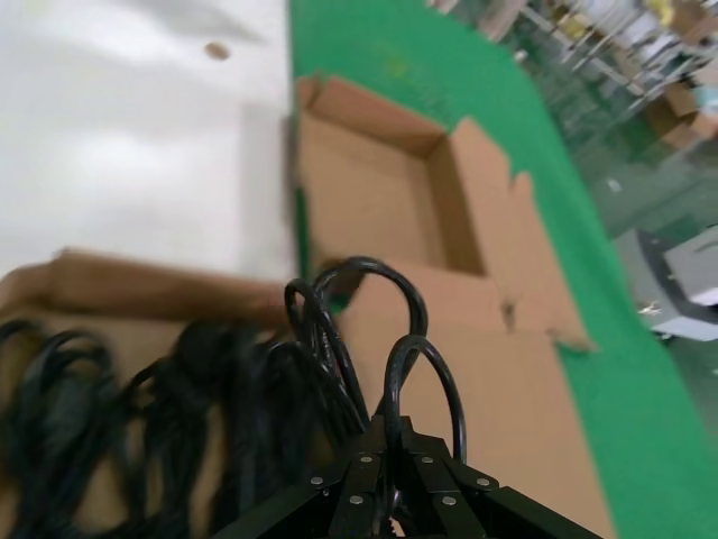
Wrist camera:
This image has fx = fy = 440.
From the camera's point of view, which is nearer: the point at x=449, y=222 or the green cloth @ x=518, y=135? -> point at x=449, y=222
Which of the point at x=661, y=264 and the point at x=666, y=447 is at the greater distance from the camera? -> point at x=661, y=264
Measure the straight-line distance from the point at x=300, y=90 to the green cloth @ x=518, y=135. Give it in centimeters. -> 49.3
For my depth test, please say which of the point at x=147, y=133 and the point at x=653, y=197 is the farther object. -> point at x=653, y=197
